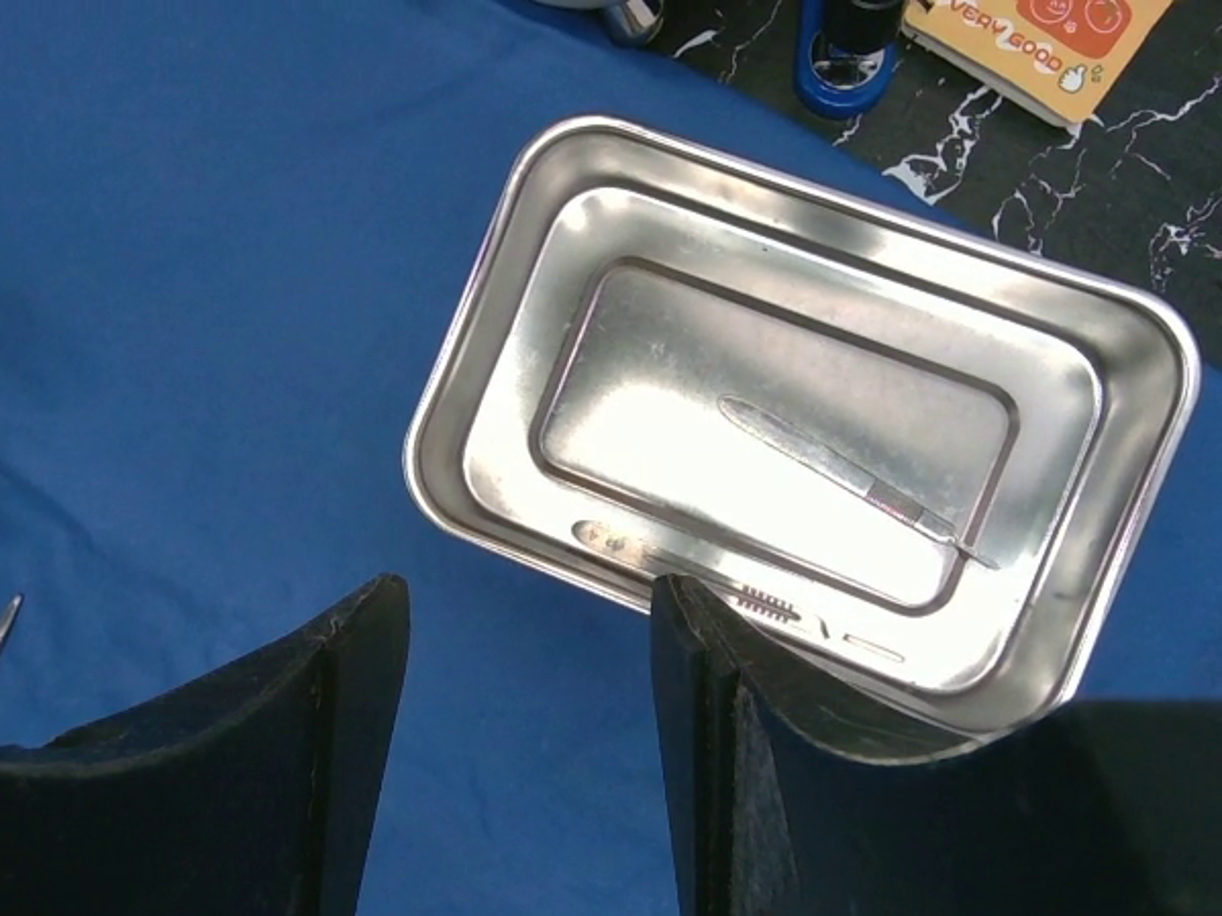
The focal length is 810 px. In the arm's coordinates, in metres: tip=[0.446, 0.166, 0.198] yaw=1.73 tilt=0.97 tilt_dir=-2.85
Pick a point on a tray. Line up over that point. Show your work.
Tray: pixel (821, 402)
Where the gripper would land: (608, 573)
Gap right in the picture ≈ 0.080 m
Gap up in the picture ≈ 0.066 m
Picture right, in the arm's axes = (cos(yaw), sin(yaw)) = (cos(1.73), sin(1.73)) = (-0.159, 0.987)
Picture up, in the arm's axes = (-sin(yaw), cos(yaw)) = (-0.987, -0.159)
Move = gap right × picture right + gap up × picture up = 0.080 × (-0.159, 0.987) + 0.066 × (-0.987, -0.159) = (-0.078, 0.068) m
Goal = tip + move = (0.446, 0.166) + (-0.078, 0.068) = (0.368, 0.234) m
Length of the move = √((-0.078)² + 0.068²) = 0.103 m
Lined up already (within 0.02 m)? 0.103 ≥ 0.02, so no
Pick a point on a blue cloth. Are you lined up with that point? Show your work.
Blue cloth: pixel (205, 215)
Where the gripper would land: (608, 573)
Gap right in the picture ≈ -0.180 m
Gap up in the picture ≈ 0.154 m
Picture right, in the arm's axes = (cos(yaw), sin(yaw)) = (cos(1.73), sin(1.73)) = (-0.159, 0.987)
Picture up, in the arm's axes = (-sin(yaw), cos(yaw)) = (-0.987, -0.159)
Move = gap right × picture right + gap up × picture up = -0.180 × (-0.159, 0.987) + 0.154 × (-0.987, -0.159) = (-0.123, -0.202) m
Goal = tip + move = (0.446, 0.166) + (-0.123, -0.202) = (0.323, -0.036) m
Length of the move = √((-0.123)² + (-0.202)²) = 0.237 m
Lined up (within 0.02 m)? 0.237 ≥ 0.02, so no
